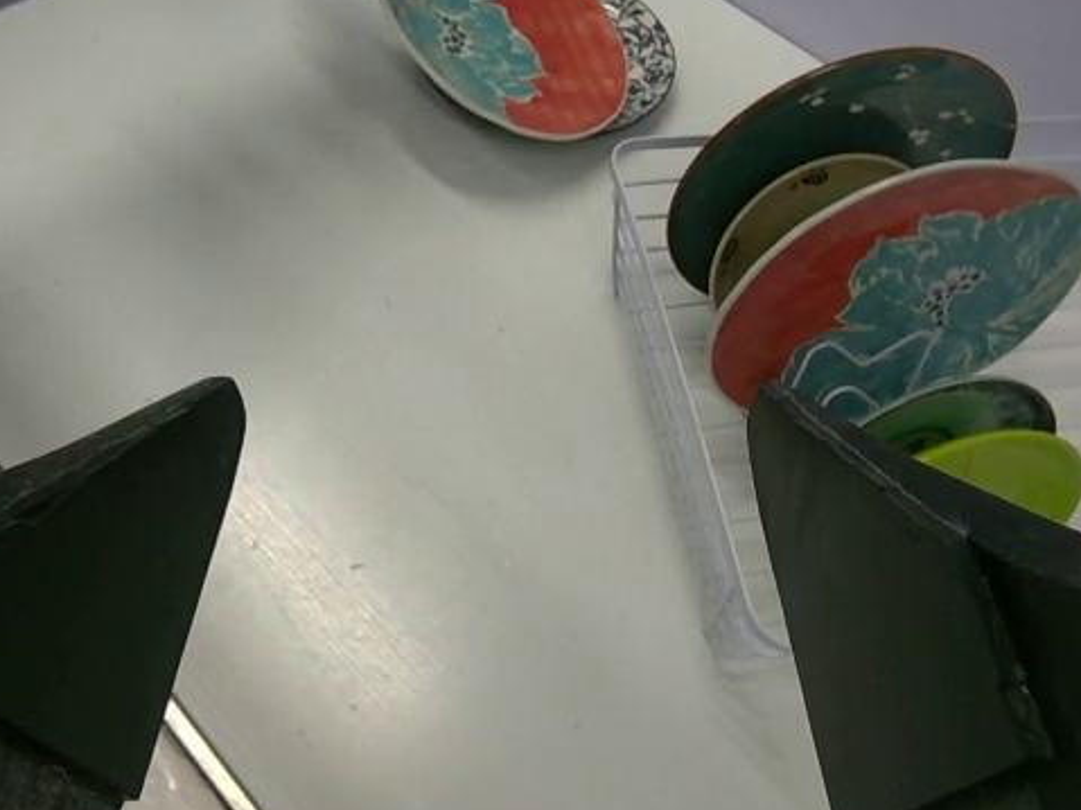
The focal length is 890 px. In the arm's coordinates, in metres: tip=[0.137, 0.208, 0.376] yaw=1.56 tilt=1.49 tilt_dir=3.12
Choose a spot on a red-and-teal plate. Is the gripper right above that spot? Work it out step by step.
Red-and-teal plate: at (908, 285)
Spot straight below the gripper: (460, 744)
Gap right in the image ~ 0.237 m
Gap up in the image ~ 0.217 m
Image right, in the arm's axes = (cos(yaw), sin(yaw)) = (cos(1.56), sin(1.56)) = (0.011, 1.000)
Image up, in the arm's axes = (-sin(yaw), cos(yaw)) = (-1.000, 0.011)
Move = gap right * image right + gap up * image up = 0.237 * (0.011, 1.000) + 0.217 * (-1.000, 0.011) = (-0.214, 0.239) m
New position = tip + move = (0.137, 0.208) + (-0.214, 0.239) = (-0.077, 0.447) m
Distance to move = sqrt((-0.214)**2 + 0.239**2) = 0.321 m
Lined up (within 0.02 m)? 0.321 >= 0.02, so no
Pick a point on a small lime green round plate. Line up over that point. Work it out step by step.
Small lime green round plate: at (1034, 470)
Spot straight below the gripper: (460, 744)
Gap right in the image ~ 0.277 m
Gap up in the image ~ 0.110 m
Image right, in the arm's axes = (cos(yaw), sin(yaw)) = (cos(1.56), sin(1.56)) = (0.011, 1.000)
Image up, in the arm's axes = (-sin(yaw), cos(yaw)) = (-1.000, 0.011)
Move = gap right * image right + gap up * image up = 0.277 * (0.011, 1.000) + 0.110 * (-1.000, 0.011) = (-0.107, 0.278) m
New position = tip + move = (0.137, 0.208) + (-0.107, 0.278) = (0.030, 0.486) m
Distance to move = sqrt((-0.107)**2 + 0.278**2) = 0.298 m
Already lined up (within 0.02 m)? 0.298 >= 0.02, so no
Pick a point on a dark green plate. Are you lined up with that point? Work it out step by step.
Dark green plate: at (915, 104)
Spot straight below the gripper: (460, 744)
Gap right in the image ~ 0.240 m
Gap up in the image ~ 0.306 m
Image right, in the arm's axes = (cos(yaw), sin(yaw)) = (cos(1.56), sin(1.56)) = (0.011, 1.000)
Image up, in the arm's axes = (-sin(yaw), cos(yaw)) = (-1.000, 0.011)
Move = gap right * image right + gap up * image up = 0.240 * (0.011, 1.000) + 0.306 * (-1.000, 0.011) = (-0.303, 0.243) m
New position = tip + move = (0.137, 0.208) + (-0.303, 0.243) = (-0.166, 0.451) m
Distance to move = sqrt((-0.303)**2 + 0.243**2) = 0.388 m
Lined up (within 0.02 m)? 0.388 >= 0.02, so no
